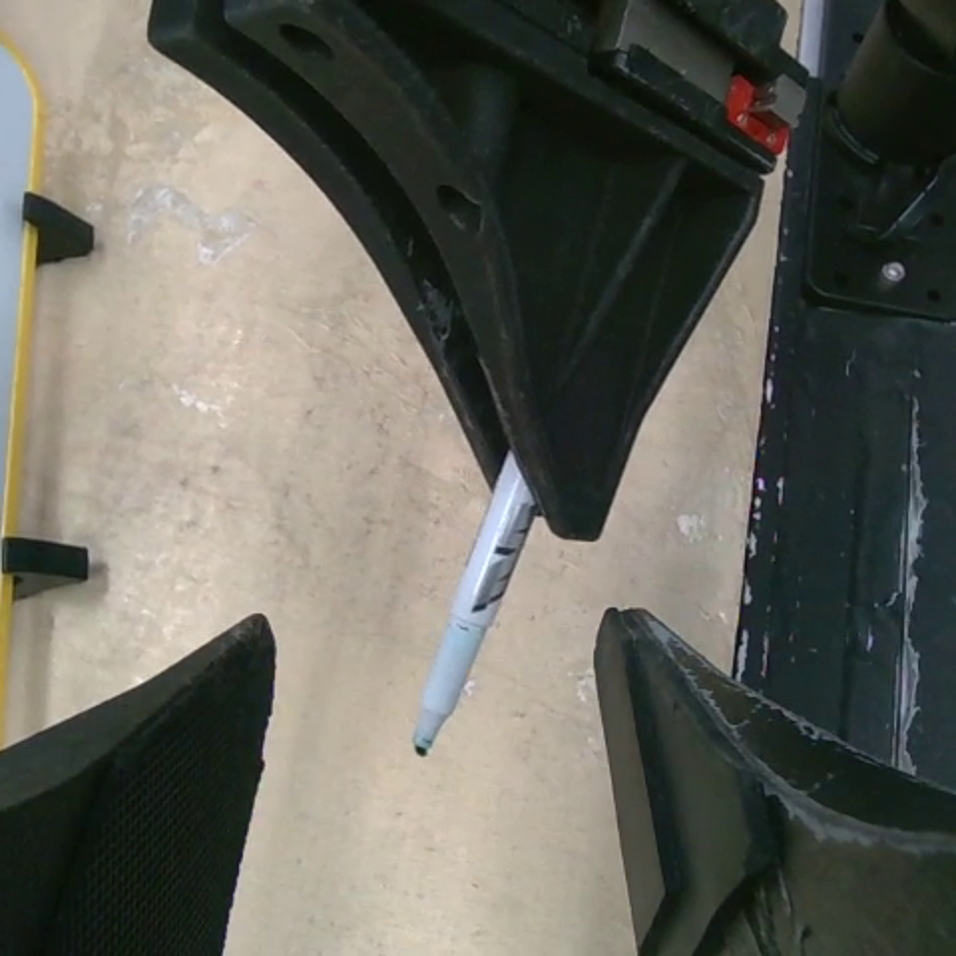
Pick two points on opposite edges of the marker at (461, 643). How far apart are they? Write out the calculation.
True size ~ 6.4 cm
Opposite edges: (421, 754), (523, 478)
Size in pixels = sqrt((523 - 421)**2 + (754 - 478)**2) = 294 px
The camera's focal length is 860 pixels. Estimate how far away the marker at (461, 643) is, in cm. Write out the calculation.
Distance from the camera = focal length * true size / size in pixels = 860 * 6.4 / 294 = 18.7 cm
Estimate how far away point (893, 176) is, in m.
0.38
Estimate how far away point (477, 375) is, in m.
0.17
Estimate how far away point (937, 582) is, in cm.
33.0
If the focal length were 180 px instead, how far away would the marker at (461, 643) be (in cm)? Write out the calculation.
Distance from the camera = focal length * true size / size in pixels = 180 * 6.4 / 294 = 3.9 cm
